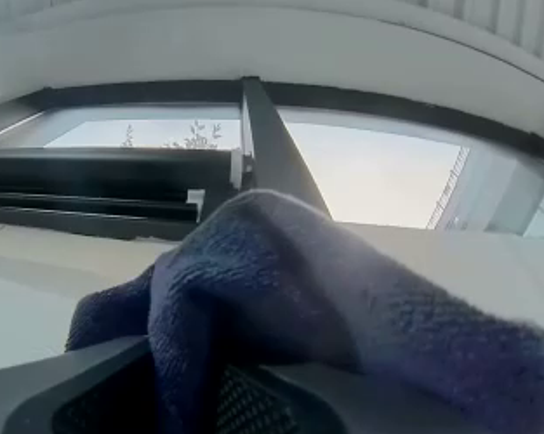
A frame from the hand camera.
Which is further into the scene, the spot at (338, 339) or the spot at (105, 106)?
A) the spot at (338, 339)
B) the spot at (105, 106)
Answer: B
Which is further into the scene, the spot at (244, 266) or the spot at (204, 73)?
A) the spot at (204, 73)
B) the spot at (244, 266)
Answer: A
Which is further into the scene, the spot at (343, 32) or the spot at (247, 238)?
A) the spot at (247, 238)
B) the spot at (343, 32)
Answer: B
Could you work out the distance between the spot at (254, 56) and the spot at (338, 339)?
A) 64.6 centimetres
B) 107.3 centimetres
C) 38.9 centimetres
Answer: B
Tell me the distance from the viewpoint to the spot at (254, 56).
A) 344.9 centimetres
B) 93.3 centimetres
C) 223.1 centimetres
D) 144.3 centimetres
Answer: B
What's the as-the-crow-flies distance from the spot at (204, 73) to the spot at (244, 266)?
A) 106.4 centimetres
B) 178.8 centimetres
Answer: A
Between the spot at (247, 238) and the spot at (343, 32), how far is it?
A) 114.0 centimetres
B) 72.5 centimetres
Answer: A
